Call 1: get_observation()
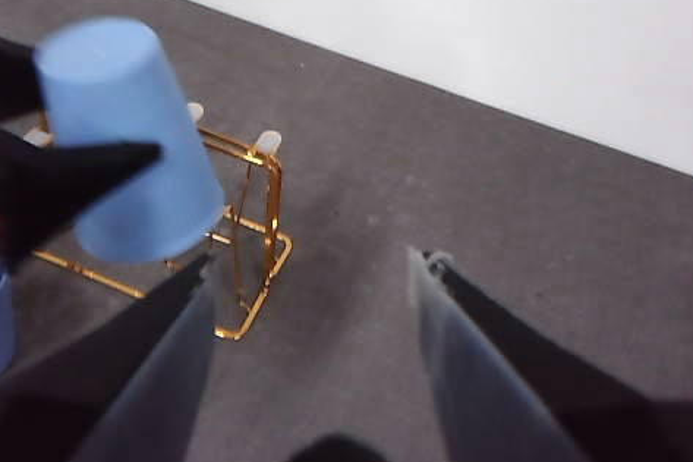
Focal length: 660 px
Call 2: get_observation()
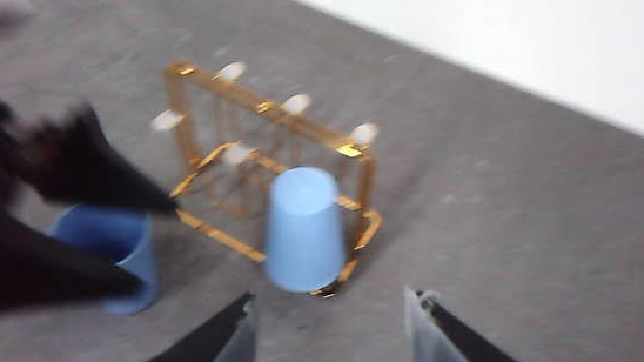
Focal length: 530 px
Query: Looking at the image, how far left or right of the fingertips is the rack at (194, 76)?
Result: 14.2 cm to the left
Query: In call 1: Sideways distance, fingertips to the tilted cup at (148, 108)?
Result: 9.0 cm to the left
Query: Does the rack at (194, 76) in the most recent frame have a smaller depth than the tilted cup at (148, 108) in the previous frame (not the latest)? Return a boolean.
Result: false
